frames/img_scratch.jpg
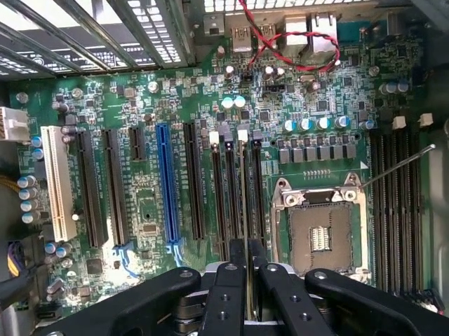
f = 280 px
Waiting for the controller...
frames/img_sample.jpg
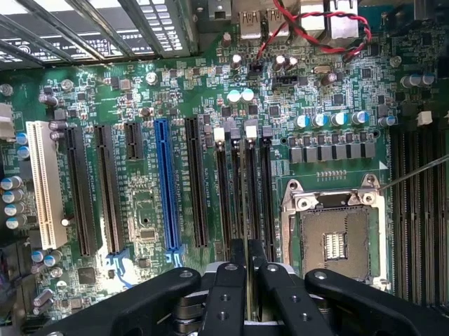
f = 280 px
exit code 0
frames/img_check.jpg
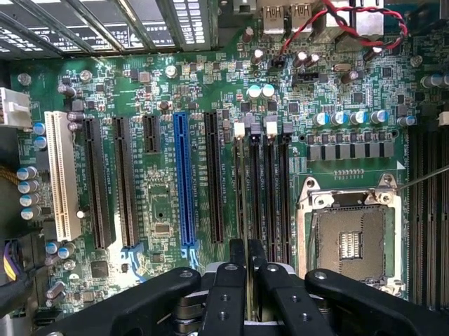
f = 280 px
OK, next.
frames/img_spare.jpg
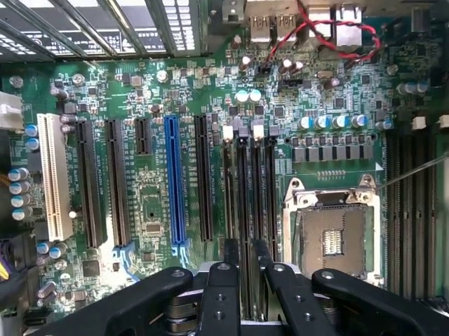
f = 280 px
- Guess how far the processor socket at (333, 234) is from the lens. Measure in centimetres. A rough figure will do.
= 21
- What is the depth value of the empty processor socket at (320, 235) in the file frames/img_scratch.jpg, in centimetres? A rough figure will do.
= 22
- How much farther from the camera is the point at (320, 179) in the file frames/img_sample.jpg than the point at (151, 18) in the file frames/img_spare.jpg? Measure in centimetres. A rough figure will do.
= 6
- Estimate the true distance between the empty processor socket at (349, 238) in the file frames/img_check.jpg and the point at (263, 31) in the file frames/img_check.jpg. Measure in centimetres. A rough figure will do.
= 15
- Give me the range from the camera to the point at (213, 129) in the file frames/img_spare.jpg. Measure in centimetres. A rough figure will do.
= 20
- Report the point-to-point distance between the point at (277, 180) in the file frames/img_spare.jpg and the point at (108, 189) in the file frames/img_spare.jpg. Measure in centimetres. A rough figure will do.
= 12
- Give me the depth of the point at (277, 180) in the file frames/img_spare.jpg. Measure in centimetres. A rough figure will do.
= 21
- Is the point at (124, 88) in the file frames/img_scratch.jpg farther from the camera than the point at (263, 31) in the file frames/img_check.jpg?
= Yep
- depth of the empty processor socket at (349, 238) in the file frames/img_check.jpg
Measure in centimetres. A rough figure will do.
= 20
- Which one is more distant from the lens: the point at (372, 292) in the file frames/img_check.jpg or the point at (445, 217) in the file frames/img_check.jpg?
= point at (445, 217) in the file frames/img_check.jpg
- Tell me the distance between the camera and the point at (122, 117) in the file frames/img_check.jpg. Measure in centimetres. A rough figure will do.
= 18
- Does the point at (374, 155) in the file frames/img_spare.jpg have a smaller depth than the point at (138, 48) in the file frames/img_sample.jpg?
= Nope
